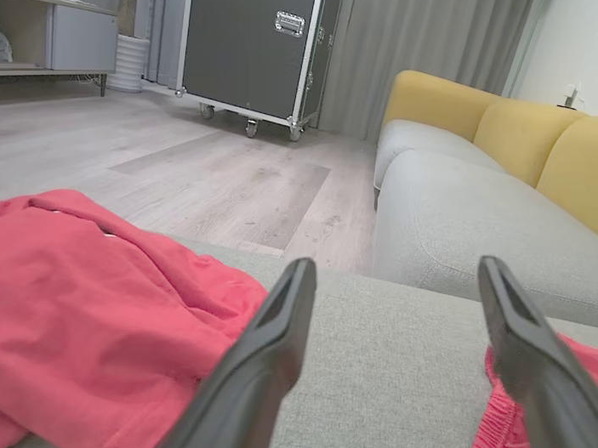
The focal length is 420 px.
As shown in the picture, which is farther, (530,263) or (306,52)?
(306,52)

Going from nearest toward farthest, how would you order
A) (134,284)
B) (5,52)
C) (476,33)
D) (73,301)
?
(73,301) → (134,284) → (5,52) → (476,33)

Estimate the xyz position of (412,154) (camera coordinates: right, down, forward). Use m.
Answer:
(0.409, -0.256, 1.477)

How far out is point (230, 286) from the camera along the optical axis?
1.128 ft

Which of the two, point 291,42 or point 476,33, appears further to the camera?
point 476,33

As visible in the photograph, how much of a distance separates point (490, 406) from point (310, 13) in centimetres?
250.2

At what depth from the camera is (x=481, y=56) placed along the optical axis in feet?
10.753

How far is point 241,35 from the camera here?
2.489m

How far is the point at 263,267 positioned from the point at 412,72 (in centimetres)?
264.4

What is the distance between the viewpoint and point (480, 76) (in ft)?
10.924

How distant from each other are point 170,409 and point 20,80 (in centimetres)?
306.1

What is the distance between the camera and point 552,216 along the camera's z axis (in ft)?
3.258

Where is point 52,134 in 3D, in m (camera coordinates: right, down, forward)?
(-0.981, -0.361, 1.933)

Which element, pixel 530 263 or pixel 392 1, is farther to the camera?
pixel 392 1

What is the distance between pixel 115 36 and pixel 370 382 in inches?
115.02

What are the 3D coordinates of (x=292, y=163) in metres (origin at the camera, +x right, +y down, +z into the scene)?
(-0.027, -0.329, 2.344)

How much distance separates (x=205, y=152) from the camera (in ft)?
7.069

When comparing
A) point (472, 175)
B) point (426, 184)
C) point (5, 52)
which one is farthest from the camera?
point (5, 52)

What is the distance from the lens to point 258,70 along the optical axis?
8.311ft

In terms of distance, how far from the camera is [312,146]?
2.847m

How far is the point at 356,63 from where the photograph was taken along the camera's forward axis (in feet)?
11.401

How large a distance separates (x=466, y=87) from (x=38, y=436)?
2.908 m

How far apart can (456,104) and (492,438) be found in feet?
8.875
